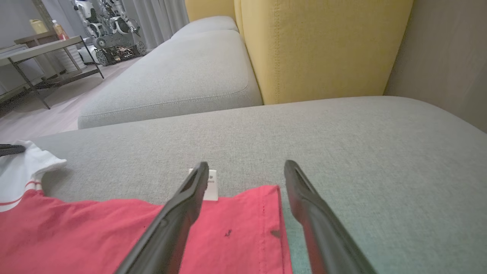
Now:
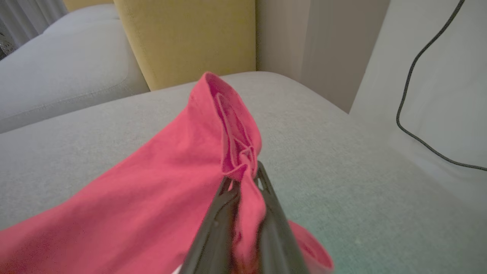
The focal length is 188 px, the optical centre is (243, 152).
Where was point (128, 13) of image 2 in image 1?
[274, 25]
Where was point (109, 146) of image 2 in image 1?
[261, 159]
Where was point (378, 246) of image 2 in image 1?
out of view
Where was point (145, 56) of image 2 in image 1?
[275, 68]
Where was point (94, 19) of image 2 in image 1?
[212, 28]
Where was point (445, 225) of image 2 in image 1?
out of view
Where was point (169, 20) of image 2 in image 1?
[313, 34]
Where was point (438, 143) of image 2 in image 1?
out of view
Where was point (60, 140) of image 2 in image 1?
[210, 141]
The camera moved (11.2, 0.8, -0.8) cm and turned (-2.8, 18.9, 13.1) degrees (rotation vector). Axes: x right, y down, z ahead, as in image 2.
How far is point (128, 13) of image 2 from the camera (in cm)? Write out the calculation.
Same point in image 1: (274, 25)
Lens distortion: too large to triangulate
Estimated depth ≈ 37.2 cm
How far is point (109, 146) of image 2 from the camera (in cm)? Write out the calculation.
Same point in image 1: (261, 159)
Lens distortion: small
Without the rotation = (261, 159) rotated by (2.8, -18.9, -13.1) degrees = (199, 153)
Parallax in x = 199 - 109 = 90 px
Pixels from centre = 199 - 243 = -44 px
Depth = (focal length · move right - pixels from centre · move ahead) / parallax = (188 · 11.2 - (-44) · (-0.8)) / 90 = (2105.6 - 35.2) / 90 = 2070.4 / 90 = 23.0 cm
